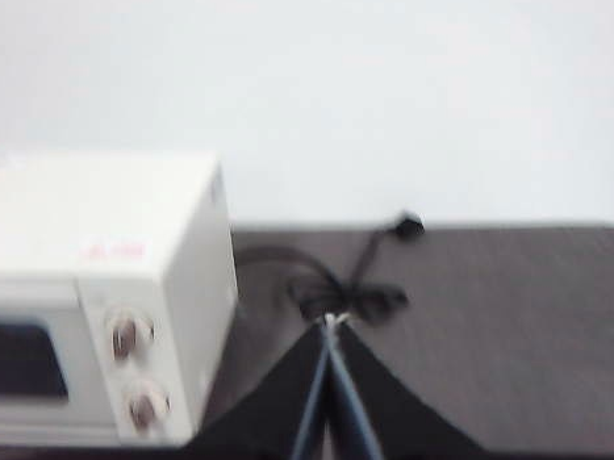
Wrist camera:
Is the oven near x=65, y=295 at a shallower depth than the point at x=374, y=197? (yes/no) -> Yes.
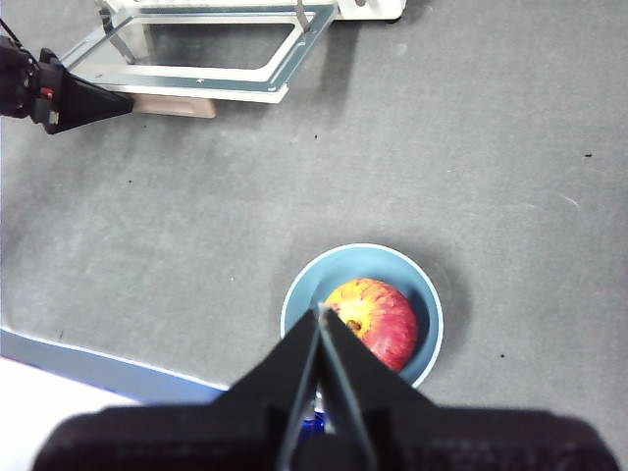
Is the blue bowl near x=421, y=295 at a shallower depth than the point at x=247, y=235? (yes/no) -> Yes.
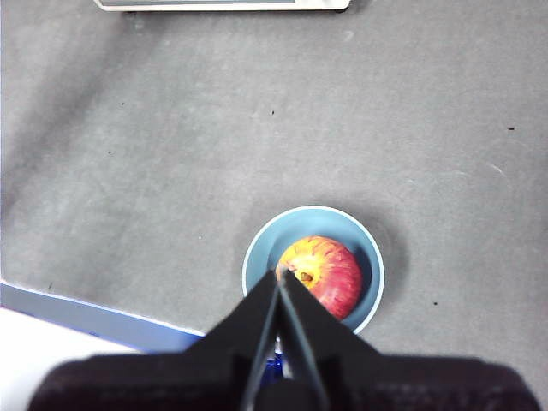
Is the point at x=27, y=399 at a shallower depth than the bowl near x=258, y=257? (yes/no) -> No.
